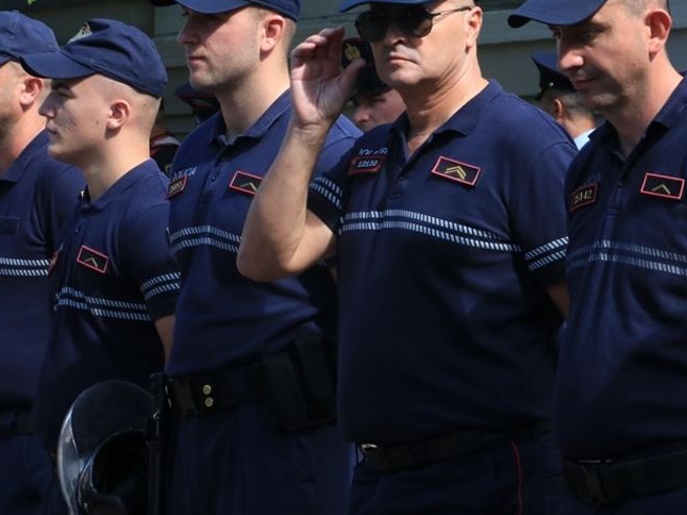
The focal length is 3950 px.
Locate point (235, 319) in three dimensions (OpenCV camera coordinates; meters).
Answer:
(-0.28, 0.16, 10.39)

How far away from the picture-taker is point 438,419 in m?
9.23

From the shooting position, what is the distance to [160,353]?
453 inches

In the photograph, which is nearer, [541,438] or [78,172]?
[541,438]

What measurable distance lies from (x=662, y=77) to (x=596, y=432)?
2.87 feet

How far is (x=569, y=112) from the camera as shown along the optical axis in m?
15.8

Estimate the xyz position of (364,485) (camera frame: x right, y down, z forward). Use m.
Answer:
(0.05, 0.55, 9.56)

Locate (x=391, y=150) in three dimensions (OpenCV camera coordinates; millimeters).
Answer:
(119, -264, 9742)

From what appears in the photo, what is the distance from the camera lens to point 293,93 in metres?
9.99

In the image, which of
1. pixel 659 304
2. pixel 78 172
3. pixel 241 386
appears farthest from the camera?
pixel 78 172

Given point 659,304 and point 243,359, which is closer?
point 659,304

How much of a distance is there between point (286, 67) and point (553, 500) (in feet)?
7.67

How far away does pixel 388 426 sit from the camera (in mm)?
9274

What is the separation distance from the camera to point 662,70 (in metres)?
8.74

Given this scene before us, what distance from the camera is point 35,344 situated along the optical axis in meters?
12.2

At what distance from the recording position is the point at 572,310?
28.4 ft

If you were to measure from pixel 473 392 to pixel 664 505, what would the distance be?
1.03 metres

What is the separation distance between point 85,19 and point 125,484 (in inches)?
642

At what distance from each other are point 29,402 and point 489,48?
1029cm

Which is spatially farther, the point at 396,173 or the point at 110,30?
the point at 110,30

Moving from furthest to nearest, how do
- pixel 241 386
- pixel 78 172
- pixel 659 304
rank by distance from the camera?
pixel 78 172 → pixel 241 386 → pixel 659 304

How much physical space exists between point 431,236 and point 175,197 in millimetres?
1830

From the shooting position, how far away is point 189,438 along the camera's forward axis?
418 inches
